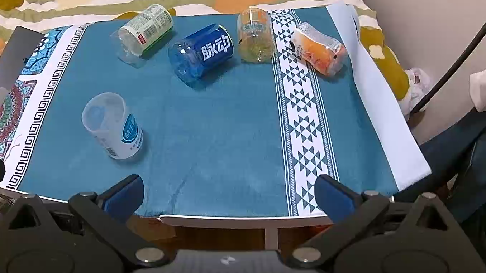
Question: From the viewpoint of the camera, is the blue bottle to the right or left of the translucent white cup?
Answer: right

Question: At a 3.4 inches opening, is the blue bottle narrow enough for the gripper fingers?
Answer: Yep

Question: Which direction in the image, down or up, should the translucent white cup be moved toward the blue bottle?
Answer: up

